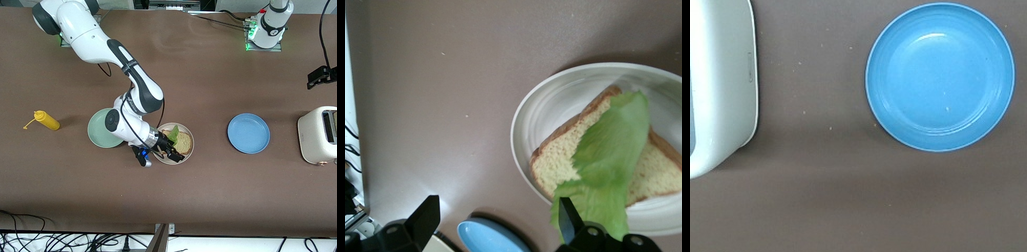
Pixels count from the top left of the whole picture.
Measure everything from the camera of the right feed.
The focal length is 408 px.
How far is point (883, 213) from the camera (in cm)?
59.4
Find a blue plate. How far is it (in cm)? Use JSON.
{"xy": [940, 76], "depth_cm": 55.3}
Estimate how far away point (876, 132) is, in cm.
57.2
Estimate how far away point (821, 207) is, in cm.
59.1
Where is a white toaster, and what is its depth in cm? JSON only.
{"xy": [720, 54], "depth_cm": 41.5}
